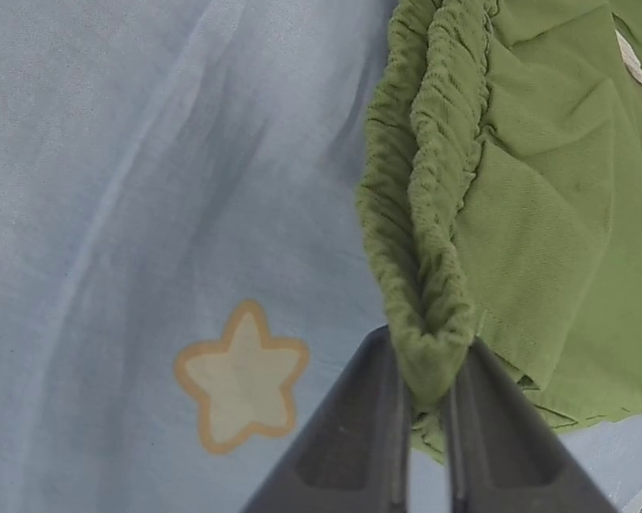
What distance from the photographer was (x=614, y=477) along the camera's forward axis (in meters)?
0.281

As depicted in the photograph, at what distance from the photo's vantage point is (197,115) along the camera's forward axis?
0.095 m

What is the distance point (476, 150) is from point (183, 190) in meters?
0.076

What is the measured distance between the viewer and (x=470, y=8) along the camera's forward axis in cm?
9.8

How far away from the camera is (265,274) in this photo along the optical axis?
111mm

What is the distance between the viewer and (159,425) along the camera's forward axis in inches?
3.94

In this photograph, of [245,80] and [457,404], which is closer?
[457,404]

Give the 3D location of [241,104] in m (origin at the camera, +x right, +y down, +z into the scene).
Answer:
(-0.021, -0.037, 0.100)

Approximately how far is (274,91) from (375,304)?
0.071m

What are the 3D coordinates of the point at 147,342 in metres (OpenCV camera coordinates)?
(-0.040, 0.021, 0.097)

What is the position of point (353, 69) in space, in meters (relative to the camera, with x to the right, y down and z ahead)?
(0.008, -0.056, 0.116)

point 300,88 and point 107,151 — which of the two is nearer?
point 107,151

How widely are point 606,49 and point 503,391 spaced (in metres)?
0.174

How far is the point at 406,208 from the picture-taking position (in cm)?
9.5

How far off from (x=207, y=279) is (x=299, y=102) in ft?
0.172

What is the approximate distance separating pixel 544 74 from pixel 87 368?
16.2 centimetres

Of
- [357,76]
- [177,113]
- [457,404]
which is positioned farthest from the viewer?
[357,76]

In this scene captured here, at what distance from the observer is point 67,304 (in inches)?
3.41

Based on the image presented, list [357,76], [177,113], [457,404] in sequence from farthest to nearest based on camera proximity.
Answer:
[357,76], [177,113], [457,404]

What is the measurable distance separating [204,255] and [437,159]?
0.199 feet

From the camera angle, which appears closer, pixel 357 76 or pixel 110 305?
pixel 110 305

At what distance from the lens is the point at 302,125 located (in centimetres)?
11.0

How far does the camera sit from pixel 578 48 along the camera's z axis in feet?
0.440
